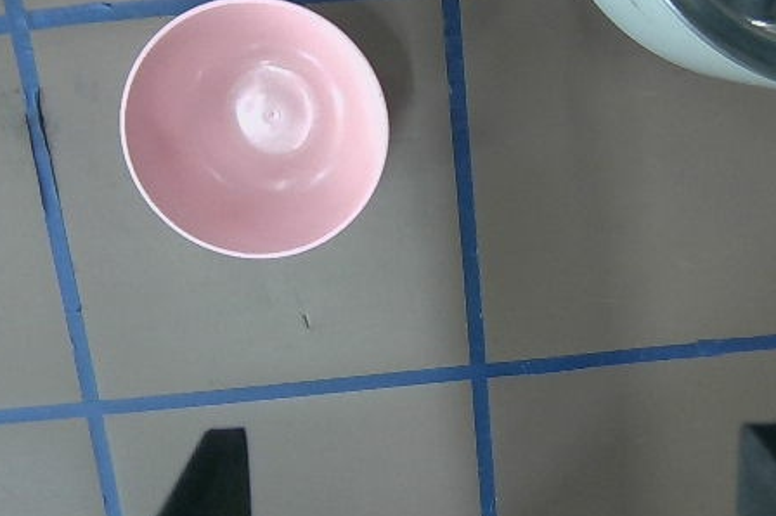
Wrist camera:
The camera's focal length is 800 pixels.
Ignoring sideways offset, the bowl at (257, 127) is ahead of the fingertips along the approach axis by 11.6 inches.
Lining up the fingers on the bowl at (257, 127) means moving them 4.2 inches left and 1.7 inches up.
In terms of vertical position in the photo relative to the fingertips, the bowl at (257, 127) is further up.
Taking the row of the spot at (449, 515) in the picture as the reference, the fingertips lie above it.
